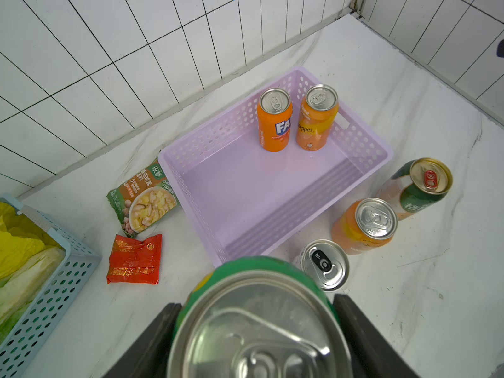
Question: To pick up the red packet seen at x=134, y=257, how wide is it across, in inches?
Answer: 3.7 in.

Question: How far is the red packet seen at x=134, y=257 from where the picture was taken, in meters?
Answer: 0.388 m.

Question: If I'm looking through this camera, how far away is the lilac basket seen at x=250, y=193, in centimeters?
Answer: 42.2 cm.

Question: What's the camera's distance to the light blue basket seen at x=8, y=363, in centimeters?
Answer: 33.3 cm.

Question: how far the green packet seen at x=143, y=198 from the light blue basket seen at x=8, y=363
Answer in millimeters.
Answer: 306 mm.

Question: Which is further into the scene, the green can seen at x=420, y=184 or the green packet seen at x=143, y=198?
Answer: The green packet.

